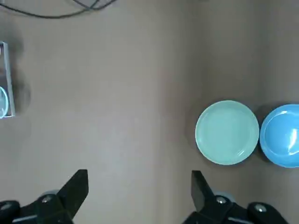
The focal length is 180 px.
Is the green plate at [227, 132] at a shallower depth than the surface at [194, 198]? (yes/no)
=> No
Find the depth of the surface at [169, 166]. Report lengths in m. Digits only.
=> 0.581
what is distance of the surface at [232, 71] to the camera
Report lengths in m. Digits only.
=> 0.573
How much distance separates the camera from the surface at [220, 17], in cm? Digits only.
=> 56.6
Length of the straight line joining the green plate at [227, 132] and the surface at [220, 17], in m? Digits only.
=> 0.365
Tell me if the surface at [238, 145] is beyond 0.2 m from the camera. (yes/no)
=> Yes
